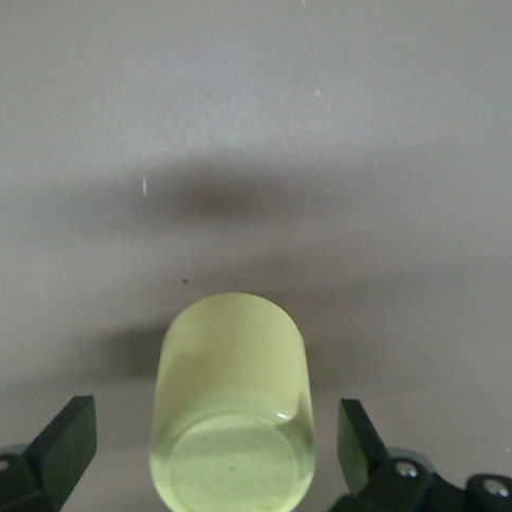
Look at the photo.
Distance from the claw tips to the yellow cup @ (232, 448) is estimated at 3.4 cm.
